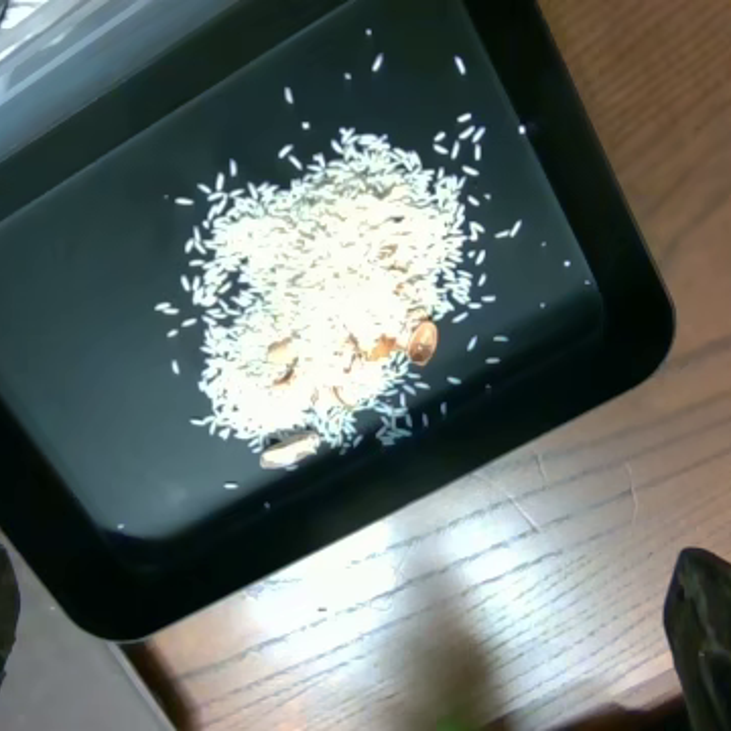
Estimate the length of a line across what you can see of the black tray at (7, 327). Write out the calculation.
Actual span ≈ 19.8 cm
Opposite edges: (143, 71), (374, 519)
Span in the image = √((374 - 143)² + (519 - 71)²) = 504 px
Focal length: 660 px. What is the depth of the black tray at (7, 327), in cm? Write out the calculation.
Depth = focal length · actual span / span in the image = 660 · 19.8 / 504 = 25.9 cm
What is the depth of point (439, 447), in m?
0.284
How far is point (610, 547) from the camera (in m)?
0.311
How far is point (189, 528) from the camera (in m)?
0.306
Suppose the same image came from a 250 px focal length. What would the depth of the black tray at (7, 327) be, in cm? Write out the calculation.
Depth = focal length · actual span / span in the image = 250 · 19.8 / 504 = 9.8 cm
